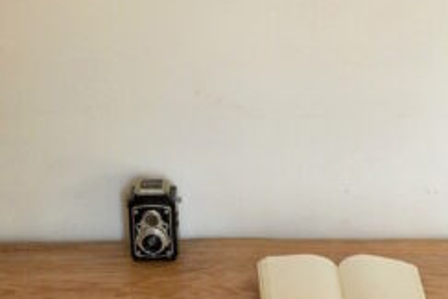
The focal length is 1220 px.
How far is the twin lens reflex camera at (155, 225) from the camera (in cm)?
205.5
